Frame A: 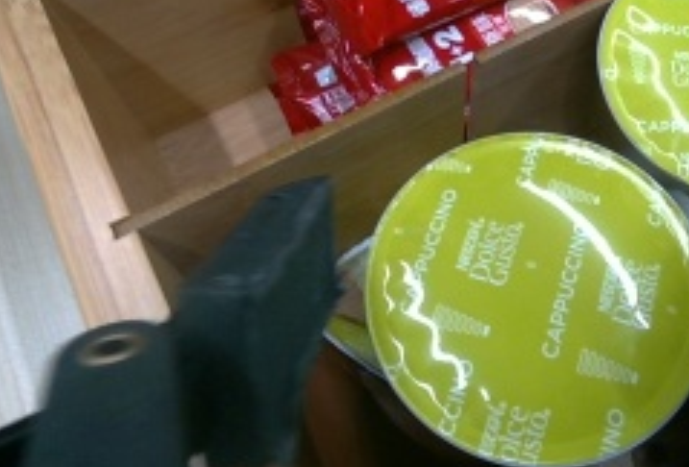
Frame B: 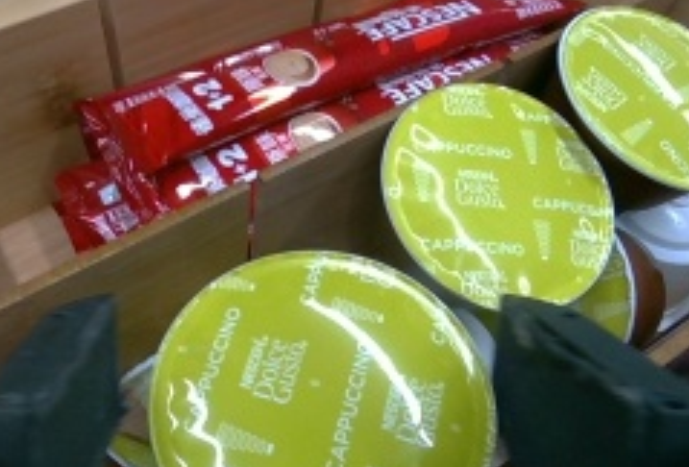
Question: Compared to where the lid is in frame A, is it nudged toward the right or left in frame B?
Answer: left

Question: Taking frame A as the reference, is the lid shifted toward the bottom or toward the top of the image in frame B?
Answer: toward the bottom

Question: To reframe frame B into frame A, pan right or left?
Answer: left

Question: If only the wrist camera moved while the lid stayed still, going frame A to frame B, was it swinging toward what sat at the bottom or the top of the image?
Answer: the top

